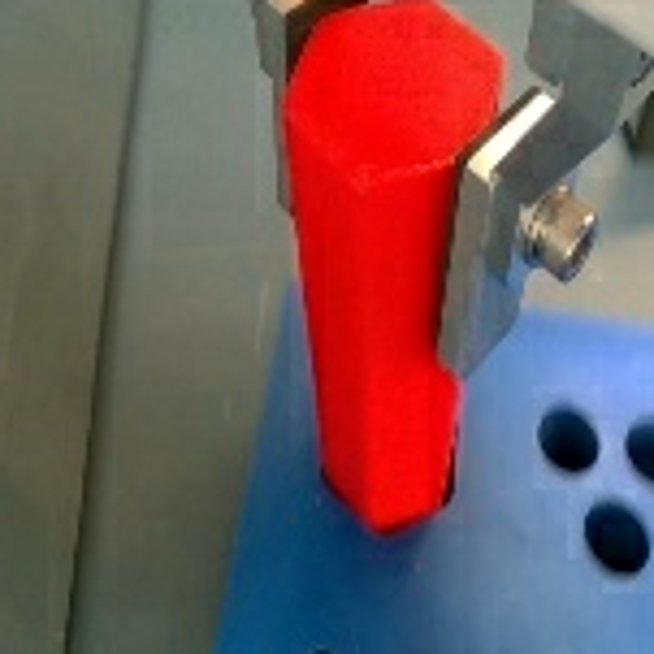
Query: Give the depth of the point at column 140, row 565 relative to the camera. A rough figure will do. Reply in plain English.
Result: From the lens, the point at column 140, row 565 is about 25 cm away.
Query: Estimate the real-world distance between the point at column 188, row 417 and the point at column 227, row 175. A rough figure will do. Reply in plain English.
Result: Going straight from the point at column 188, row 417 to the point at column 227, row 175 covers 11 cm.
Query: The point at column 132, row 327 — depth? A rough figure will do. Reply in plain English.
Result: The point at column 132, row 327 has a depth from the camera of 30 cm.
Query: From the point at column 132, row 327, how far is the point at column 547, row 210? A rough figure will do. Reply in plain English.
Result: Going straight from the point at column 132, row 327 to the point at column 547, row 210 covers 22 cm.
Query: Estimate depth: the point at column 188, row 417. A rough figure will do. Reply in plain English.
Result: The range from the camera to the point at column 188, row 417 is 27 cm.
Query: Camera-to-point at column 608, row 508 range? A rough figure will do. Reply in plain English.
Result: In this image, the depth of the point at column 608, row 508 is roughly 20 cm.
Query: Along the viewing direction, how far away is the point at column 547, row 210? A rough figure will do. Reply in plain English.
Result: The camera depth at the point at column 547, row 210 is 11 cm.
